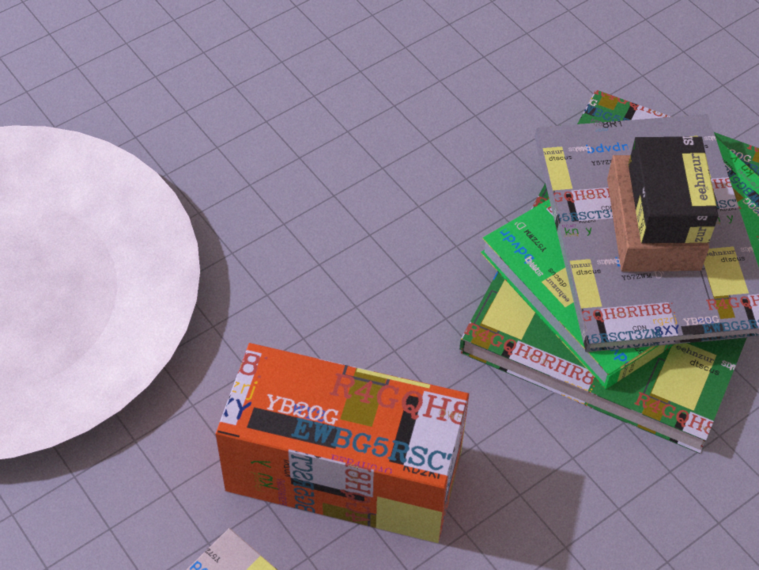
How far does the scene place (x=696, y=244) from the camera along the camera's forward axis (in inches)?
33.35

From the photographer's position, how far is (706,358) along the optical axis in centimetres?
86.2

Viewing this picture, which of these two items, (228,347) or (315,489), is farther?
(228,347)

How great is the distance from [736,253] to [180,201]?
1.217 feet

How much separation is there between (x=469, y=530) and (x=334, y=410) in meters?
0.114

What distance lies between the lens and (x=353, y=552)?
2.637ft

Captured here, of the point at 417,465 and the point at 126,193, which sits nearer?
the point at 417,465

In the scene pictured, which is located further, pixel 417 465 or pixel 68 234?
pixel 68 234

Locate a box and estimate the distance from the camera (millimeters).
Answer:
[341,441], 763 millimeters

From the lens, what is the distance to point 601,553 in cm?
80.6

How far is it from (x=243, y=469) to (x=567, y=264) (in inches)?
9.57

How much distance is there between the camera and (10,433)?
82.8 centimetres

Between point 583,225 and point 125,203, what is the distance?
306mm

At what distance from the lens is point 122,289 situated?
90.0cm

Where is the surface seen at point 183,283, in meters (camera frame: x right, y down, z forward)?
(-0.126, -0.001, 0.888)

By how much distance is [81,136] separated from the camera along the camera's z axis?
95.3 centimetres

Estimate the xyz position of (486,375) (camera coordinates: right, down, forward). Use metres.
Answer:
(0.068, 0.057, 0.873)

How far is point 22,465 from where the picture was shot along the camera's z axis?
0.832 m
